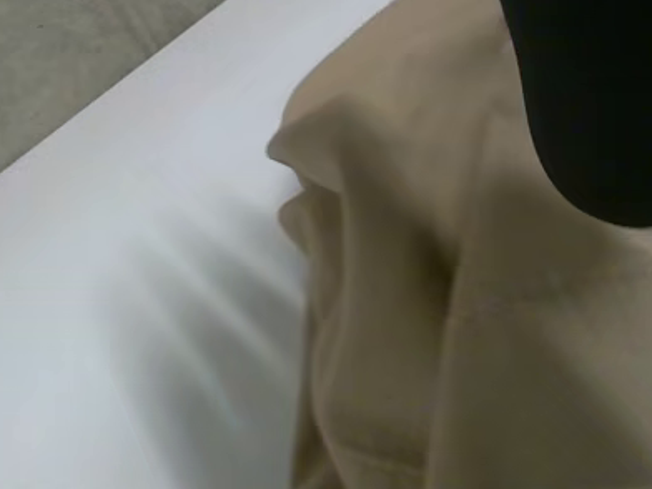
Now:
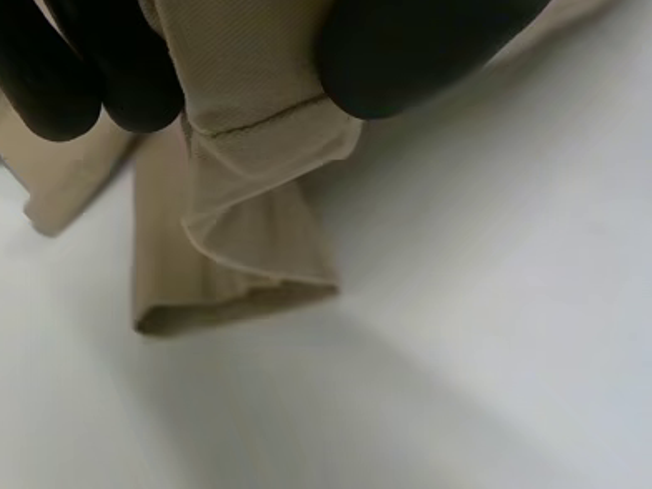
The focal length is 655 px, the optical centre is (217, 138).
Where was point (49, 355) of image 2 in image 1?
out of view
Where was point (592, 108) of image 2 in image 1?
out of view
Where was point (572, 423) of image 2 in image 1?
out of view
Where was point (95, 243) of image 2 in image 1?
[142, 457]
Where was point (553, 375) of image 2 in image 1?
out of view
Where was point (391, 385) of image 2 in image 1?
out of view
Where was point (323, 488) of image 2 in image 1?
out of view
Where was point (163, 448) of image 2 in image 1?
out of view
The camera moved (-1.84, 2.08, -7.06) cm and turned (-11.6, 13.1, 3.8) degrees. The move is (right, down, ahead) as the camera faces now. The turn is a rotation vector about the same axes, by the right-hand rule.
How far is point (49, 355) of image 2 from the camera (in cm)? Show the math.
Match in image 1: out of view, so can't triangulate
Depth ~ 29.2 cm
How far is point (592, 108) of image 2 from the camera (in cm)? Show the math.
Match in image 1: out of view, so can't triangulate
Depth ~ 26.0 cm
